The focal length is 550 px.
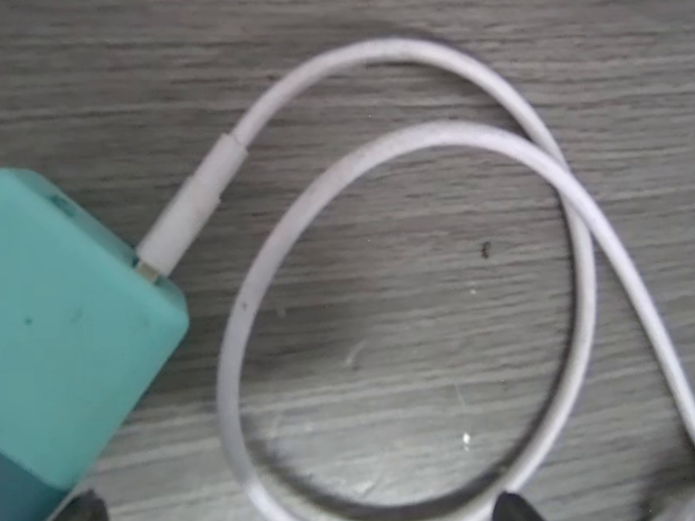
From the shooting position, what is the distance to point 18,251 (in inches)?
2.94

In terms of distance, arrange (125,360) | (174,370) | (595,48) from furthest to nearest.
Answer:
(595,48)
(174,370)
(125,360)

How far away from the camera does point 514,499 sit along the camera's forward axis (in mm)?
98

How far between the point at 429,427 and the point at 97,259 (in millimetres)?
85

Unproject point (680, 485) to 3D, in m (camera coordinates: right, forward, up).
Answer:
(0.085, 0.160, -0.054)

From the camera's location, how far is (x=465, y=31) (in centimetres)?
12.2

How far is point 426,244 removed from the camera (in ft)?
0.415

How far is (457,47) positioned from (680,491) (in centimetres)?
12.4

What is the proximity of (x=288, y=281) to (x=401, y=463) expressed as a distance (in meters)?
0.048

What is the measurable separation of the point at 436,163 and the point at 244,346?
5.6 cm

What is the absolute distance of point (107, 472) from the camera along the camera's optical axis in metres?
0.110

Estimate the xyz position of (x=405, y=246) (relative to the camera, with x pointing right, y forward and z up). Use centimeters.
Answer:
(1.2, 12.5, 0.3)

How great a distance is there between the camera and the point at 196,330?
4.41 inches

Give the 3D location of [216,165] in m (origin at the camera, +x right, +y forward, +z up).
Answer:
(-0.025, 0.102, 0.017)

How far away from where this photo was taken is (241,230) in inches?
4.43

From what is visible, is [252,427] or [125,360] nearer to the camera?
[125,360]

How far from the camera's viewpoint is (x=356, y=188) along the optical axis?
0.119m

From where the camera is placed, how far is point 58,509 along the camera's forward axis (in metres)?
0.084

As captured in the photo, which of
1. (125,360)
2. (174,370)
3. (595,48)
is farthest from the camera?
(595,48)

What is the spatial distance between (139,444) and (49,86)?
69 mm

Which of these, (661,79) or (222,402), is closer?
(222,402)

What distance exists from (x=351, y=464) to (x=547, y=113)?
87 millimetres

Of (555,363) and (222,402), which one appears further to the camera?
(555,363)
